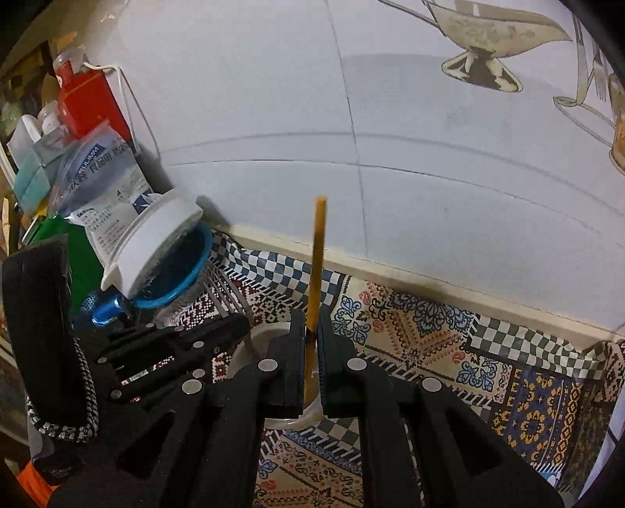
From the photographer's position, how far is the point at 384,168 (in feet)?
0.60

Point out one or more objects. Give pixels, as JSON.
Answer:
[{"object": "chopstick", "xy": [317, 266]}]

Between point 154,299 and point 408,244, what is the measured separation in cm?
36.0

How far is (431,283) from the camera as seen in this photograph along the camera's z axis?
0.812 feet

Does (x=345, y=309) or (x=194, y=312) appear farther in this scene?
(x=194, y=312)

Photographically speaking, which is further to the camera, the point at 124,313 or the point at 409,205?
the point at 124,313

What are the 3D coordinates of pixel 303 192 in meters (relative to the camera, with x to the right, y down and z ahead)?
(-0.003, -0.072, 0.256)

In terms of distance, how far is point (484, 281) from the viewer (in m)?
0.21

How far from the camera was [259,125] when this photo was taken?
0.685ft

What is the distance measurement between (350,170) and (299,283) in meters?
0.18

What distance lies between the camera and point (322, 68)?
13.8 cm

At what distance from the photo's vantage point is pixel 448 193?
167mm

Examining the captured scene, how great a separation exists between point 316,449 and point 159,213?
12.86 inches

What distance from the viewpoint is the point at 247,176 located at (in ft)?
0.92

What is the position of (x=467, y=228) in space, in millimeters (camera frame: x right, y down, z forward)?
(144, -27, 178)

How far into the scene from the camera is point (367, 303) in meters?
0.29

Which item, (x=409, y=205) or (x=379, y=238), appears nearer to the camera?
(x=409, y=205)

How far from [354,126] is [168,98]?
24.7cm
